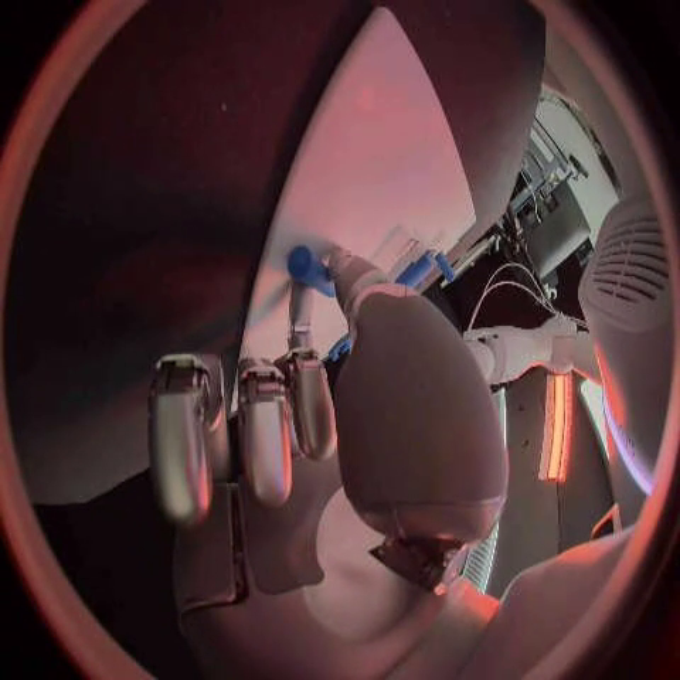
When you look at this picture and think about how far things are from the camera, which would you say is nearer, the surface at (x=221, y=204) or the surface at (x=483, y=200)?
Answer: the surface at (x=221, y=204)
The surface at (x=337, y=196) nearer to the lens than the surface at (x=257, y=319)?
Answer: yes
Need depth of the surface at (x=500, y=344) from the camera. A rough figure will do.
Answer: roughly 14 inches
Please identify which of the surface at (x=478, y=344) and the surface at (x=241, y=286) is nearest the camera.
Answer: the surface at (x=241, y=286)
